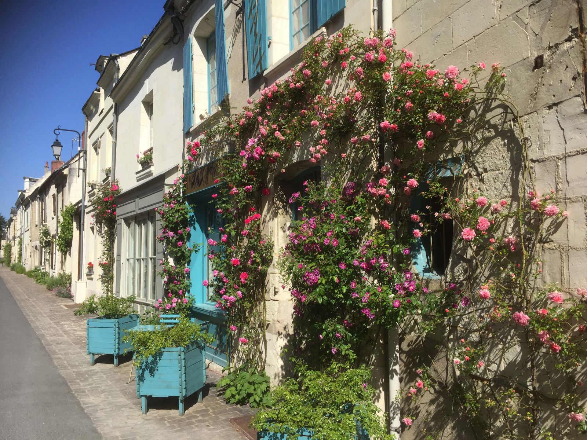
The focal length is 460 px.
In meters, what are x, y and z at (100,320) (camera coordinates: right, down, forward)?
(-2.99, 1.56, 7.12)

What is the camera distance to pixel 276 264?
5.27 metres

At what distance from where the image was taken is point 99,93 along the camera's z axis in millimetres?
14414

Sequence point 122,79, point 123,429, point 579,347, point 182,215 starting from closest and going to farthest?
1. point 579,347
2. point 123,429
3. point 182,215
4. point 122,79

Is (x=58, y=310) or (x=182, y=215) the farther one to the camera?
(x=58, y=310)

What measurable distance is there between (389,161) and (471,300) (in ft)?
4.43

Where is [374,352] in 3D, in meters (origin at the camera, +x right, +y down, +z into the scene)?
(0.70, 1.15, 4.00)

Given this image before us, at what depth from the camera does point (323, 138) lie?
4559 mm

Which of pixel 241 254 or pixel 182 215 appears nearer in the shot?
pixel 241 254

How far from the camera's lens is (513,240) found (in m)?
2.85

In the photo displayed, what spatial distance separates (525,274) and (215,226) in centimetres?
530

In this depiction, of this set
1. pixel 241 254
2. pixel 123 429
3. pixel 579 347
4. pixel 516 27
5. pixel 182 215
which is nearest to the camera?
pixel 579 347

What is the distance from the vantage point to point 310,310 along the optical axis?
4312 mm

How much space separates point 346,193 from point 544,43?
6.26 ft

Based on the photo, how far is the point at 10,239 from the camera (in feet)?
169

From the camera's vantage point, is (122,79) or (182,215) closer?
(182,215)

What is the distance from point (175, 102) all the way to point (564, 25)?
704 cm

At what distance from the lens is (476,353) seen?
302 cm

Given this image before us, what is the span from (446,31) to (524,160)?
1.24 m

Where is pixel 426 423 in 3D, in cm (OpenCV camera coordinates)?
(101, 154, 349)

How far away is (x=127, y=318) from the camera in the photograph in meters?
7.26

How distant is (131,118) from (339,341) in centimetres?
876

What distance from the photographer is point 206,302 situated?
7.48 m
